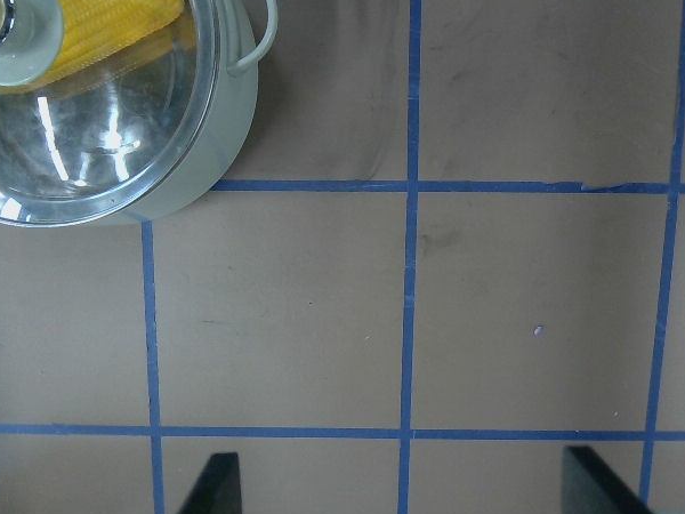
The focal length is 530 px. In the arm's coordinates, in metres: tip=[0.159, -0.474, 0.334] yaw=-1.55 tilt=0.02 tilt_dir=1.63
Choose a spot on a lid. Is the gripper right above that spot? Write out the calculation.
Lid: at (147, 64)
Going straight down, the gripper lands at: (378, 294)
Offset right in the picture ≈ -0.181 m
Offset up in the picture ≈ 0.196 m
Picture right, in the arm's axes = (cos(yaw), sin(yaw)) = (cos(-1.55), sin(-1.55)) = (0.021, -1.000)
Picture up, in the arm's axes = (-sin(yaw), cos(yaw)) = (1.000, 0.021)
Move = offset right * picture right + offset up * picture up = -0.181 * (0.021, -1.000) + 0.196 * (1.000, 0.021) = (0.192, 0.185) m
Target = tip + move = (0.159, -0.474) + (0.192, 0.185) = (0.351, -0.289) m
Length of the move = sqrt(0.192^2 + 0.185^2) = 0.267 m
Lined up (within 0.02 m)? 0.267 >= 0.02, so no
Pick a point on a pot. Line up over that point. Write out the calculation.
Pot: at (120, 139)
Going straight down, the gripper lands at: (378, 294)
Offset right in the picture ≈ -0.209 m
Offset up in the picture ≈ 0.138 m
Picture right, in the arm's axes = (cos(yaw), sin(yaw)) = (cos(-1.55), sin(-1.55)) = (0.021, -1.000)
Picture up, in the arm's axes = (-sin(yaw), cos(yaw)) = (1.000, 0.021)
Move = offset right * picture right + offset up * picture up = -0.209 * (0.021, -1.000) + 0.138 * (1.000, 0.021) = (0.134, 0.212) m
Target = tip + move = (0.159, -0.474) + (0.134, 0.212) = (0.293, -0.262) m
Length of the move = sqrt(0.134^2 + 0.212^2) = 0.251 m
Lined up to begin with (within 0.02 m)? 0.251 >= 0.02, so no
